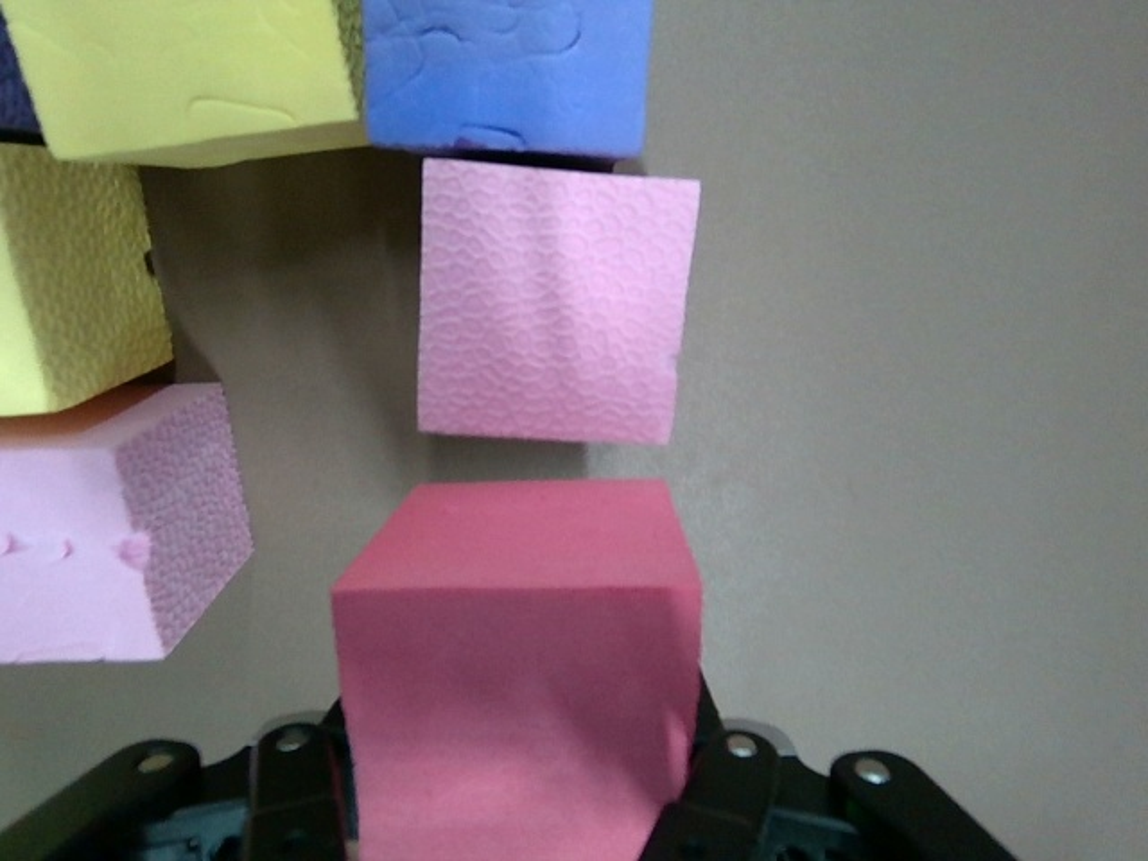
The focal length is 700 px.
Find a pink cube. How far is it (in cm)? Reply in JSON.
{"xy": [558, 296], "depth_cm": 15.4}
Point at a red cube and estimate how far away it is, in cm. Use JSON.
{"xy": [513, 666], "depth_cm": 11.0}
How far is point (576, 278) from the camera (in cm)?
15.3
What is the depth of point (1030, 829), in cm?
30.1
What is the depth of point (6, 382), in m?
0.15
